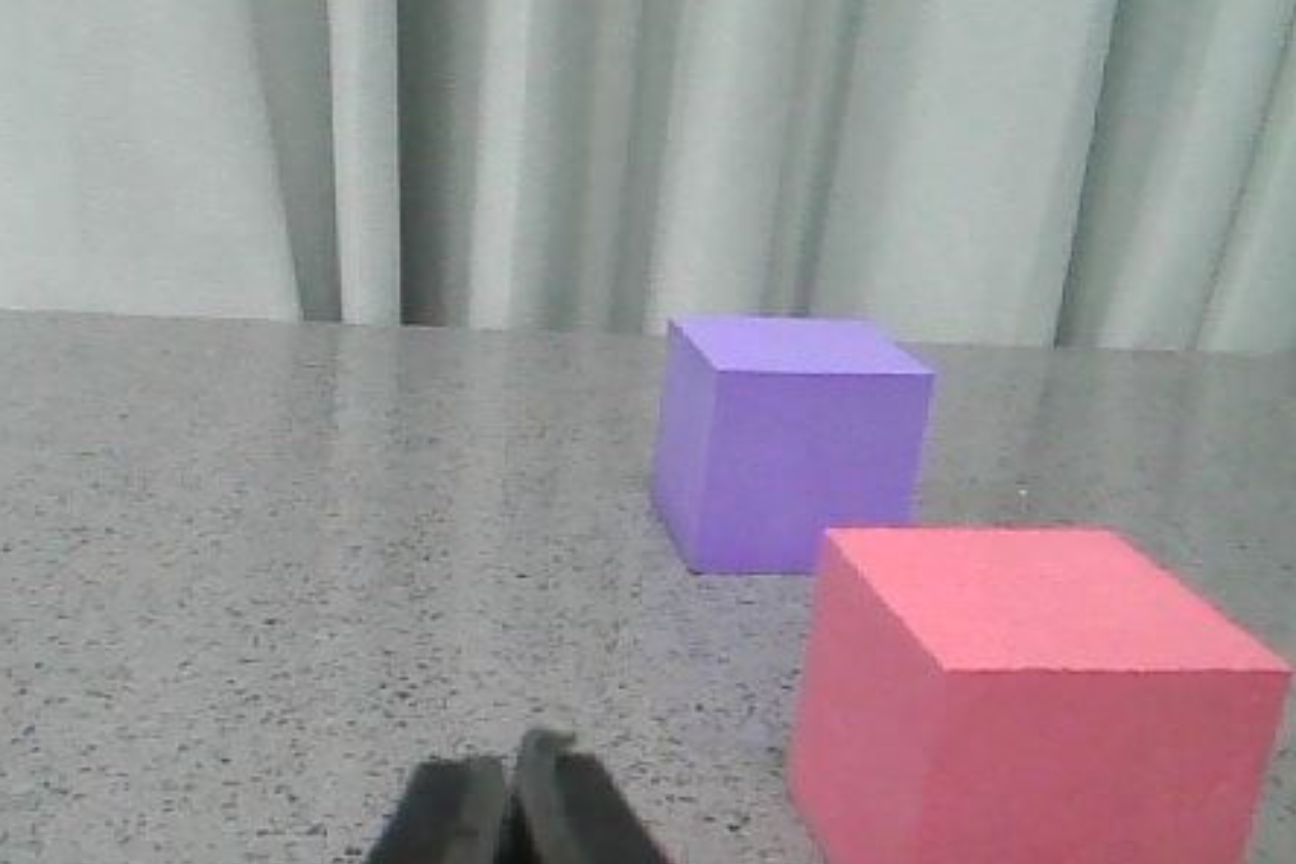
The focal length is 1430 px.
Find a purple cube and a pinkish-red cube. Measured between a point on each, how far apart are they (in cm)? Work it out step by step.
Purple cube: at (789, 421), depth ≈ 38.7 cm
Pinkish-red cube: at (1037, 728), depth ≈ 23.2 cm
Gap in the image plane ≈ 6.1 cm
Depth gap = 38.7 - 23.2 = 15.5 cm
Distance = √(gap in the image plane² + depth gap²) = √(6.1² + 15.5²) = 16.7 cm
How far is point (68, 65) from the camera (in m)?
0.600
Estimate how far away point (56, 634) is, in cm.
34.8
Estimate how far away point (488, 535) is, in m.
0.420
